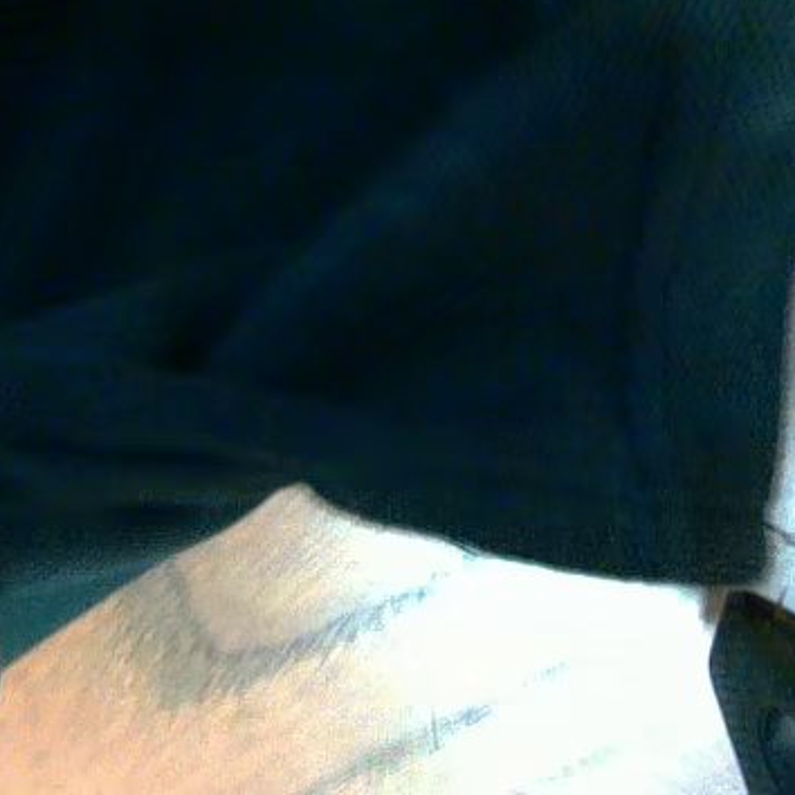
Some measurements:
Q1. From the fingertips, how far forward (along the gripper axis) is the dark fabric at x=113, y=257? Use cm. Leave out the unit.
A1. 2.6

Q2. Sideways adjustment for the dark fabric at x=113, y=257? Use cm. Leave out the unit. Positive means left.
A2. 3.2

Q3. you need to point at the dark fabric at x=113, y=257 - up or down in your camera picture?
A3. up

